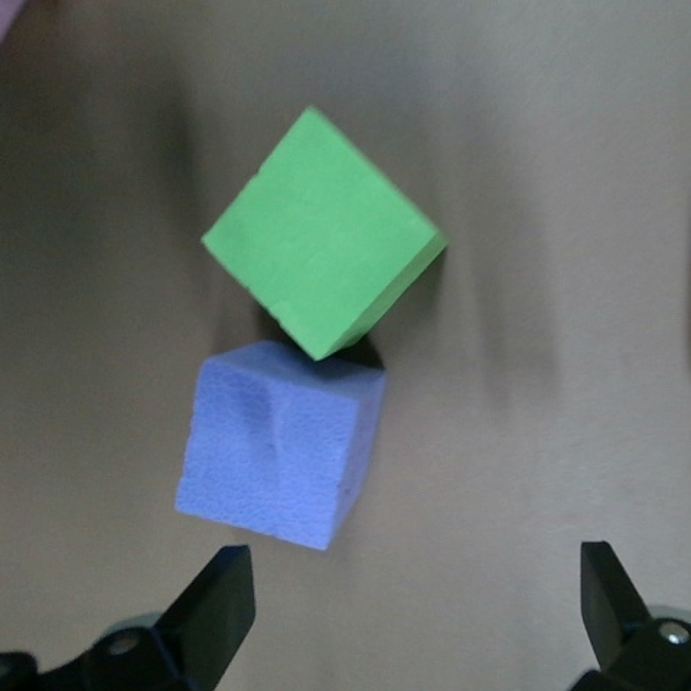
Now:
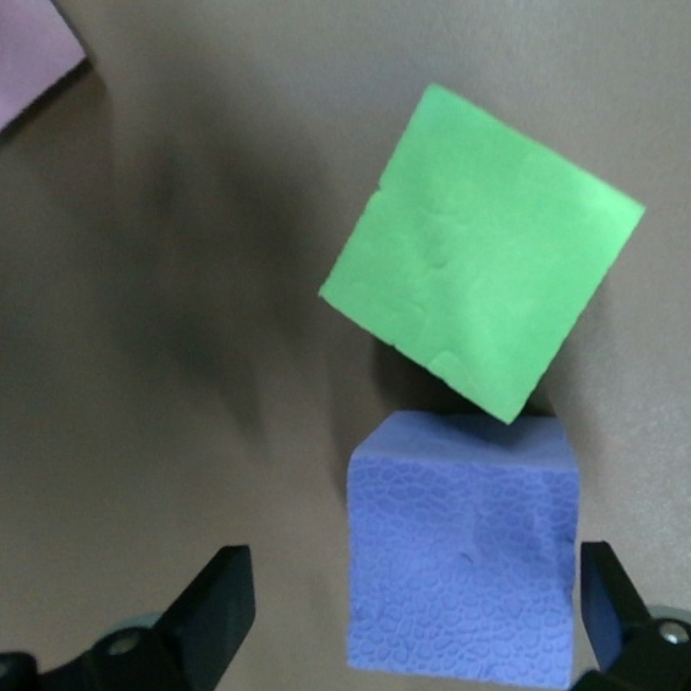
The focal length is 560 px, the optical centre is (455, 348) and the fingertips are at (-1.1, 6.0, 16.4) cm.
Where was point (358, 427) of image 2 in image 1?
[234, 347]
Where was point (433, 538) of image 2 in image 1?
[250, 429]
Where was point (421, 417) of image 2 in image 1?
[280, 348]
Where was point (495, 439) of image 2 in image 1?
[321, 373]
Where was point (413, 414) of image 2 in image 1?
[275, 345]
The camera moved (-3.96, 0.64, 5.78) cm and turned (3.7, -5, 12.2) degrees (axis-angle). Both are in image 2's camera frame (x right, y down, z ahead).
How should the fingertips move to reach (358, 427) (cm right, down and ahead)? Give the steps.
In image 1: (234, 347)
Lens distortion: small
Corrected for the turn = (234, 347) rotated by (-3.7, 5, -12.2) degrees = (296, 423)
Disparity in x = 296 − 358 = -62 px
Pixels from centre = 296 − 455 = -159 px
Depth = (focal length × move right − pixels from centre × move ahead) ÷ disparity = (560 × (-3.96) − (-159) × 5.78) ÷ (-62) = (-2217.6 − (-919.02)) ÷ (-62) = -1298.58 ÷ (-62) = 20.9 cm
Right of the camera = (x − centre x) × depth ÷ focal length = (358 − 455) × 20.9 ÷ 560 = -3.6 cm
Down from the camera = (y − centre y) × depth ÷ focal length = (427 − 348) × 20.9 ÷ 560 = 2.9 cm
From the fingertips = (right, down, depth) − fingertips = (-3.6, 2.9, 20.9) − (-1.1, 6.0, 16.4) = (-2.5, -3.1, 4.5) cm
If I closed now, would that point be between the fingertips? no
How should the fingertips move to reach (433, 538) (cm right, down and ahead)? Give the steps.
In image 1: (250, 429)
Lens distortion: small
Corrected for the turn = (250, 429) rotated by (-3.7, 5, -12.2) degrees = (326, 500)
Disparity in x = 326 − 433 = -107 px
Pixels from centre = 326 − 455 = -129 px
Depth = (focal length × move right − pixels from centre × move ahead) ÷ disparity = (560 × (-3.96) − (-129) × 5.78) ÷ (-107) = (-2217.6 − (-745.62)) ÷ (-107) = -1471.98 ÷ (-107) = 13.8 cm
Right of the camera = (x − centre x) × depth ÷ focal length = (433 − 455) × 13.8 ÷ 560 = -0.5 cm
Down from the camera = (y − centre y) × depth ÷ focal length = (538 − 348) × 13.8 ÷ 560 = 4.7 cm
From the fingertips = (right, down, depth) − fingertips = (-0.5, 4.7, 13.8) − (-1.1, 6.0, 16.4) = (0.6, -1.3, -2.6) cm
If I closed now, would that point be between the fingertips? maybe
